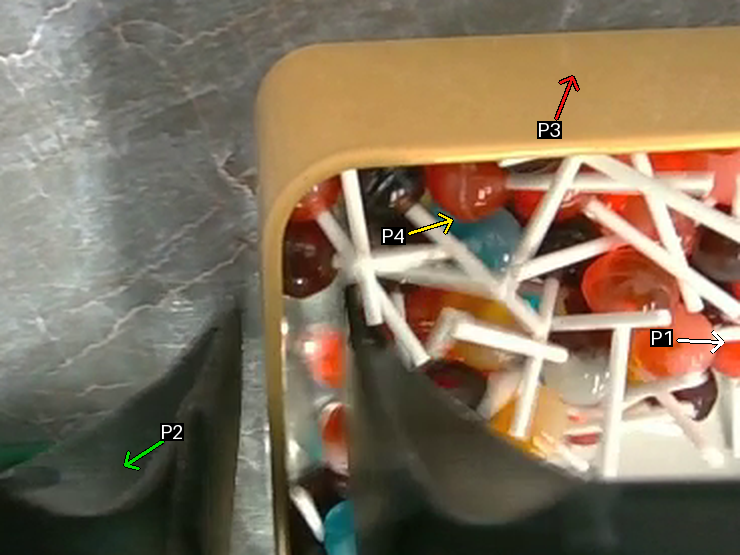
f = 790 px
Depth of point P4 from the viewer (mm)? Roughly 137 millimeters.
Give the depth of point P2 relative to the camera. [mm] 80 millimeters or so.
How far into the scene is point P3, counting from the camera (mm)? The depth is 111 millimeters.
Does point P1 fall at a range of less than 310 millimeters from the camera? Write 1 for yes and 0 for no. 1
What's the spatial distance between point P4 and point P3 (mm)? Estimated: 34 millimeters.
